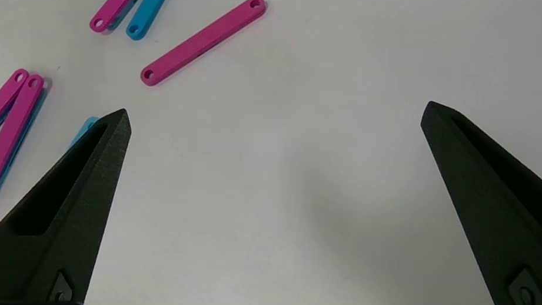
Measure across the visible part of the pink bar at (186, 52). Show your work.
Actual span ≈ 12.8 cm
Edges: (143, 81), (264, 1)
Apparent span = sqrt((264 - 143)^2 + (81 - 1)^2) = 145 px
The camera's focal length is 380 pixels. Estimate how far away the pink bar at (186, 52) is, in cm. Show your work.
Depth = focal length * actual span / apparent span = 380 * 12.8 / 145 = 33.5 cm
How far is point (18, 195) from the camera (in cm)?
33.3
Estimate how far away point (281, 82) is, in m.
0.31
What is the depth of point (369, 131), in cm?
27.9
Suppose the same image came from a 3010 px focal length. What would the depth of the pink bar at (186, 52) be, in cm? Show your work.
Depth = focal length * actual span / apparent span = 3010 * 12.8 / 145 = 265.7 cm
